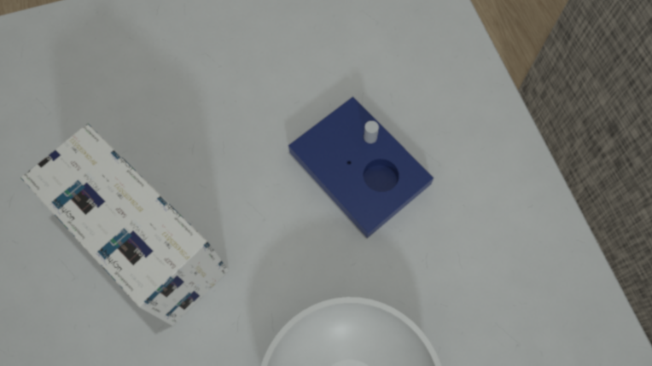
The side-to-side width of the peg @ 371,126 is 13 millimeters.
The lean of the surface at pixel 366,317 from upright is 40 degrees.
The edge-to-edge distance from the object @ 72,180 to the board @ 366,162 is 115 millimeters.
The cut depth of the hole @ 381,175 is 15 millimeters.
